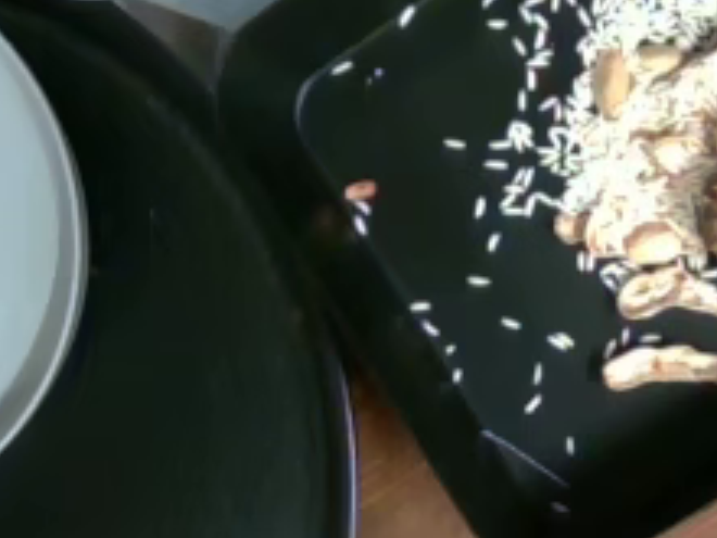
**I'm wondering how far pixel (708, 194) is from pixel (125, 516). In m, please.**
0.220

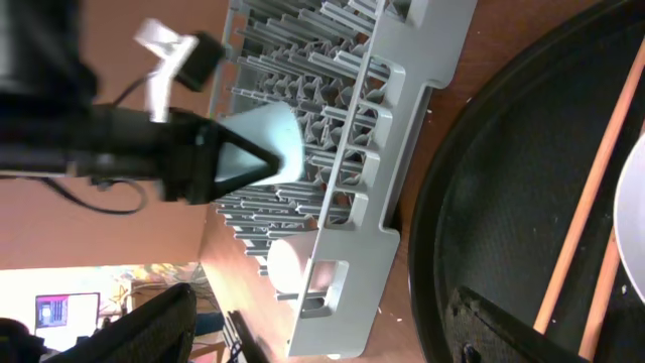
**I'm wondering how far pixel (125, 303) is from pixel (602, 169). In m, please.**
2.841

